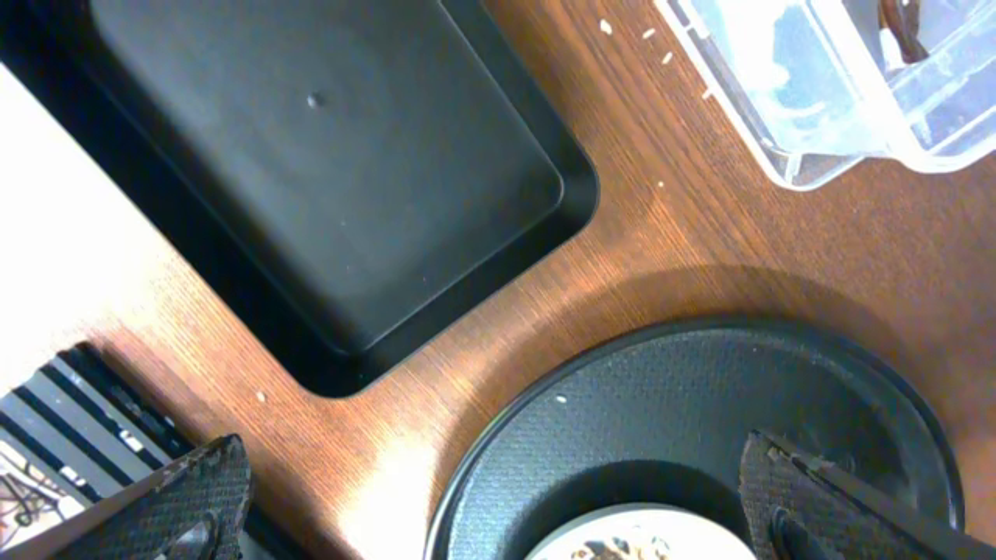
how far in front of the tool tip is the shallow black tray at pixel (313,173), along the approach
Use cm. About 20.8cm, forward only.
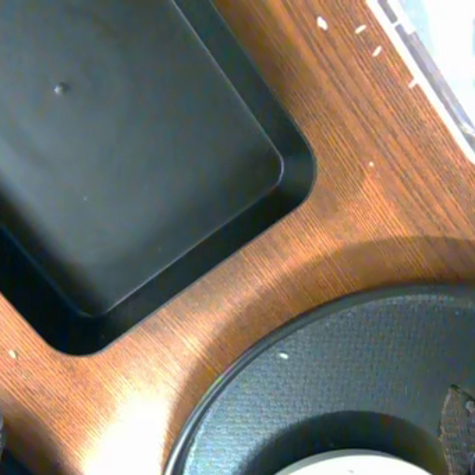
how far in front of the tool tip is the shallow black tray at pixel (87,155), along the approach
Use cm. About 20.9cm, forward only.
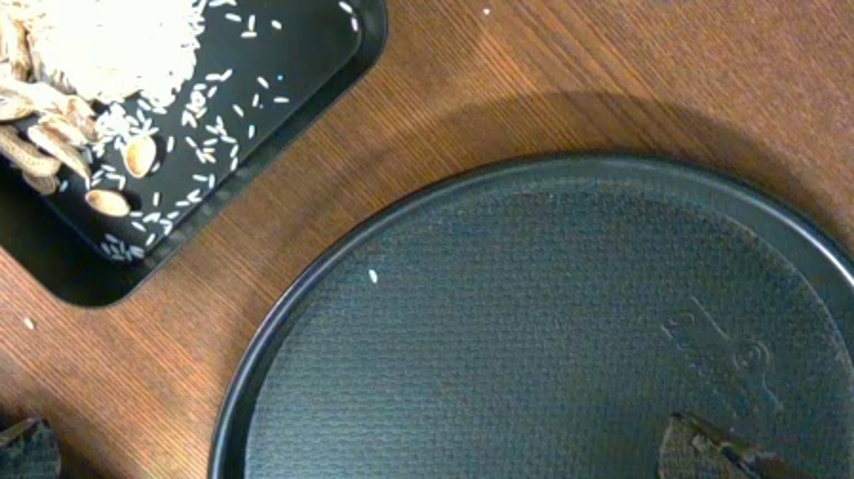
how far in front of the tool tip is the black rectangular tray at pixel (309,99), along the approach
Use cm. About 21.7cm, forward only.
